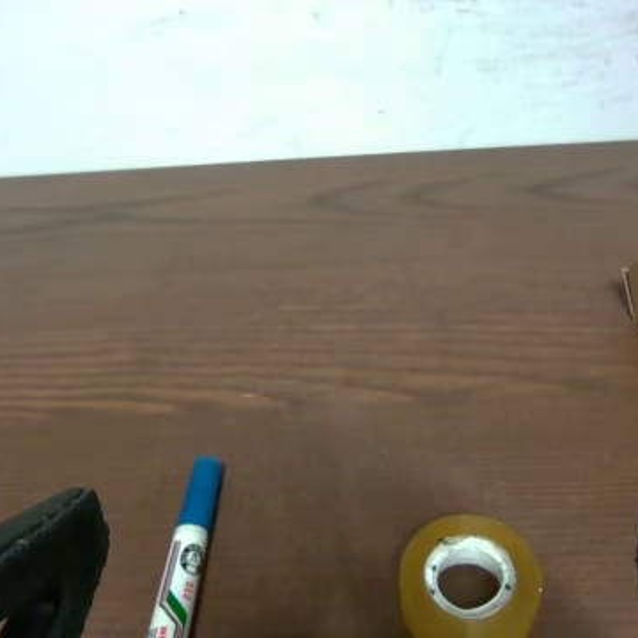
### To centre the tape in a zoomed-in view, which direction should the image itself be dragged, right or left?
left

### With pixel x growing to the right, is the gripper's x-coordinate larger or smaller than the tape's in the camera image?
smaller

